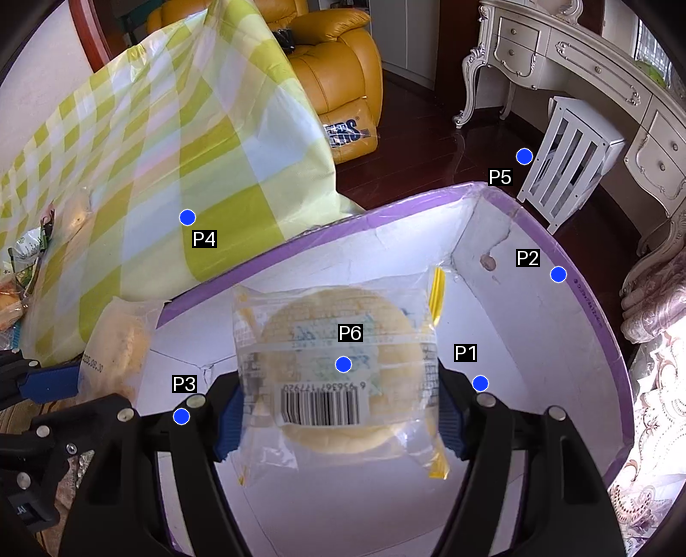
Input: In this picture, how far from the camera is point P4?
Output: ~14.6 cm.
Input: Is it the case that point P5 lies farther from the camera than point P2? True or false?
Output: True.
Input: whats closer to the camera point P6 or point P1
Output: Point P6.
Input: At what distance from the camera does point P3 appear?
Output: ~6.3 cm.
